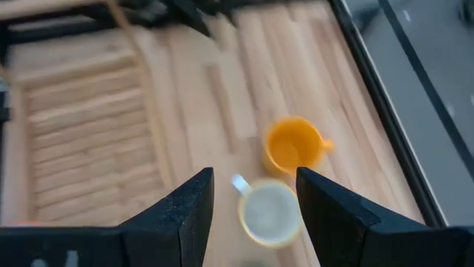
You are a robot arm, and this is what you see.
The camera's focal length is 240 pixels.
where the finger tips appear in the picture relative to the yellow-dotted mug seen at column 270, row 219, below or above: above
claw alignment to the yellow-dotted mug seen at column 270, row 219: 39 mm to the right, 172 mm down
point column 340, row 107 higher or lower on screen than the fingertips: higher
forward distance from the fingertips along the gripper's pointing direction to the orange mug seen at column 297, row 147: 311 mm
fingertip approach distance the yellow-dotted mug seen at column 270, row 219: 177 mm
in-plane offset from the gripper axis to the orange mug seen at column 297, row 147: 104 mm to the right, 120 mm down
